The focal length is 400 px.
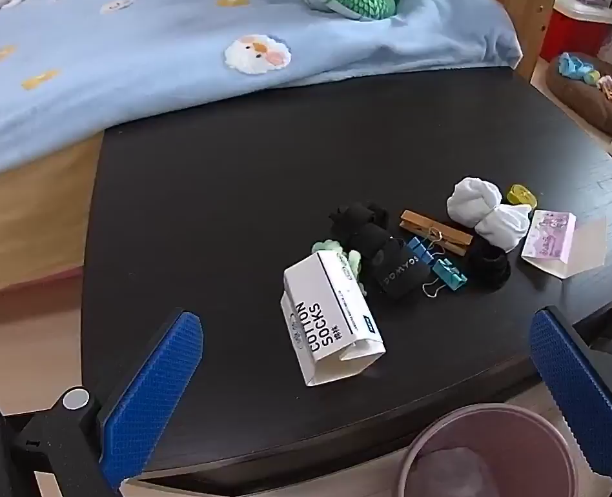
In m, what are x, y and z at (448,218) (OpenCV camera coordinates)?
(0.124, -0.025, 0.331)

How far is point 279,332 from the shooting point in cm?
27.4

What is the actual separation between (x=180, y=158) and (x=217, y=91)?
108 millimetres

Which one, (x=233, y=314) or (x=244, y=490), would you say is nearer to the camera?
(x=233, y=314)

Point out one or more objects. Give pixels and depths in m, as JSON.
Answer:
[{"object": "black wooden table", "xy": [207, 186], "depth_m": 0.364}]

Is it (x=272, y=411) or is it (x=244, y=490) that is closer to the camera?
(x=272, y=411)

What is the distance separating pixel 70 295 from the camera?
2.405 feet

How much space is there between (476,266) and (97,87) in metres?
0.47

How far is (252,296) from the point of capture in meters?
0.29

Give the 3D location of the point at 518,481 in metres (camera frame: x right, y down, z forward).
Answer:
(0.275, 0.337, 0.425)

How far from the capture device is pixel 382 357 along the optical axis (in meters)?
0.26

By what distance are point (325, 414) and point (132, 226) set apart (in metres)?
0.23

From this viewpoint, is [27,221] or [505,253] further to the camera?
[27,221]

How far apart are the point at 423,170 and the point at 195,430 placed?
0.30 metres

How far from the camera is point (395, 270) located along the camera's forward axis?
26.4 centimetres

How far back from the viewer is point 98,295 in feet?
0.96

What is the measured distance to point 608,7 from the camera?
42.49 inches

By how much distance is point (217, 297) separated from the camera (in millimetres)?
292
